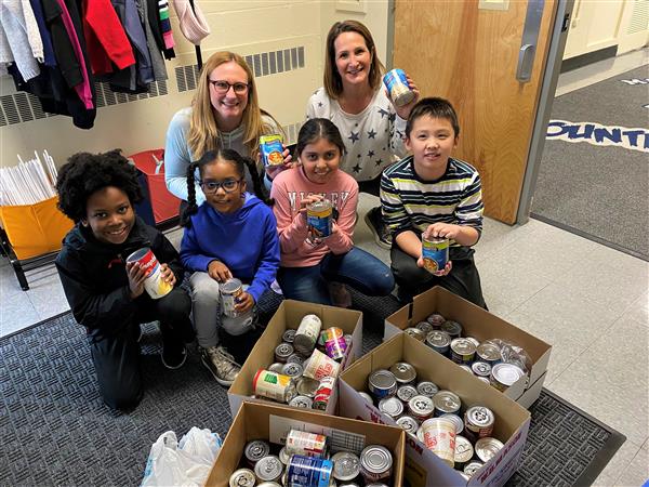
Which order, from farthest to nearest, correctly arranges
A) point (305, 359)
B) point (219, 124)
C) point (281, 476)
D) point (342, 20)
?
point (342, 20)
point (219, 124)
point (305, 359)
point (281, 476)

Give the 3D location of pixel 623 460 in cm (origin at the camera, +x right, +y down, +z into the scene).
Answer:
(83, 60, 135)

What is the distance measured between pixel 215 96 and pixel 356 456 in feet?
4.32

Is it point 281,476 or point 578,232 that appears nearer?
point 281,476

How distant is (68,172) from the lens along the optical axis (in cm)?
135

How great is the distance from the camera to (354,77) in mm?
1934

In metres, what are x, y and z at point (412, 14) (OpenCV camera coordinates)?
(0.45, -1.18, 2.51)

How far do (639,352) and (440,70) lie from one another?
1.58 metres

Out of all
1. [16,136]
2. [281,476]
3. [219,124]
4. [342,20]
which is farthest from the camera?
[342,20]

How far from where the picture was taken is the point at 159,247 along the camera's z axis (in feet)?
5.16

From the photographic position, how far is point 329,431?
3.83 feet

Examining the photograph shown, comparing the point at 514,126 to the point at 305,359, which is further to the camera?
the point at 514,126

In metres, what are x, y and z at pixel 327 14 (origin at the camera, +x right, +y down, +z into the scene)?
(0.02, -1.42, 3.04)

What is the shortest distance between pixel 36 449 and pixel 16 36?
58.3 inches

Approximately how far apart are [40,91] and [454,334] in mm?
1890

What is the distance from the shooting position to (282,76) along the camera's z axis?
3.06m

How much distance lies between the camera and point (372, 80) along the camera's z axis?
2051 mm

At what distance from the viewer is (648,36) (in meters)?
5.70

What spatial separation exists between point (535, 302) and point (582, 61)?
4.20 metres

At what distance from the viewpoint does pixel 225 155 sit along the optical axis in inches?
60.2

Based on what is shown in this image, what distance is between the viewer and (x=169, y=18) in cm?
230

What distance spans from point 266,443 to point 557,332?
3.79ft

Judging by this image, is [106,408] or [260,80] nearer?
[106,408]
